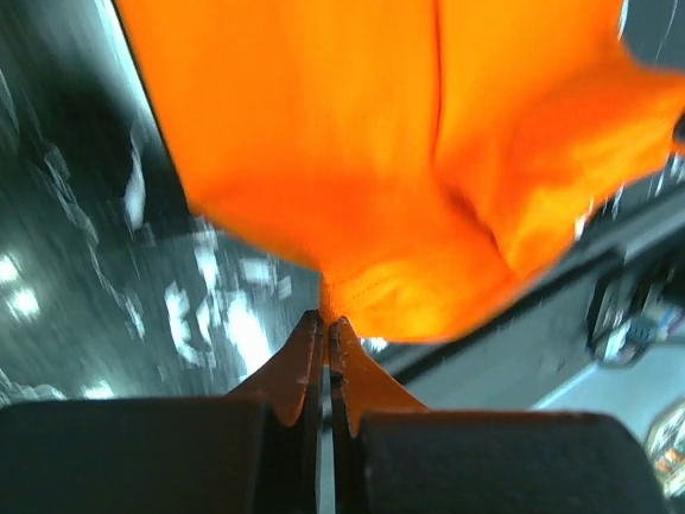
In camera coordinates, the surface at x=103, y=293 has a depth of 15.5 cm.
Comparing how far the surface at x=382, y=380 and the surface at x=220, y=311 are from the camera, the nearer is the surface at x=382, y=380.
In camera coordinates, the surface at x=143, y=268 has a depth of 15.9 cm.
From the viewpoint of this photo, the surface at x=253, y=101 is 14.8 cm away.
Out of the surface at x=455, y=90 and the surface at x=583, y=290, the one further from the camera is the surface at x=583, y=290.
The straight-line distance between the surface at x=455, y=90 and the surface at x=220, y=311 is 12.7 cm.
